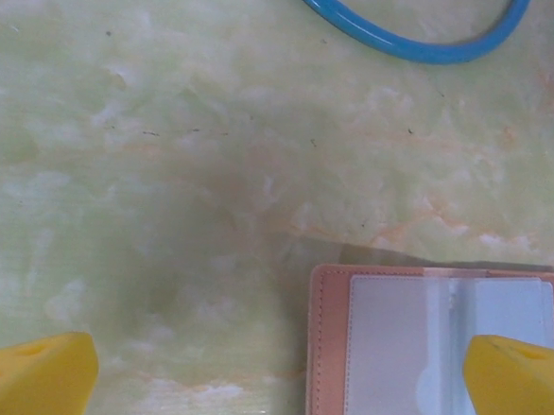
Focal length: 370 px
Let me know the depth of point 288,277. In mm, please. 152 mm
Tell me the distance from the viewpoint to point 224,359. In mm, please. 140 mm
need distance point 190,154 to point 159,41
In mm, please. 46 mm
